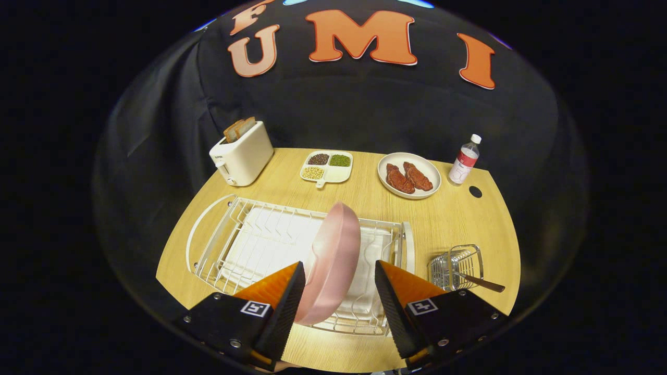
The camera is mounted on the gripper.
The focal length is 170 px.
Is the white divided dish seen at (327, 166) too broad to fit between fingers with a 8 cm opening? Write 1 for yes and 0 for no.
1
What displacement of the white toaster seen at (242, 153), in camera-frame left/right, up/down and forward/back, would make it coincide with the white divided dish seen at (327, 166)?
23.0 cm right, 3.3 cm down, 9.8 cm forward
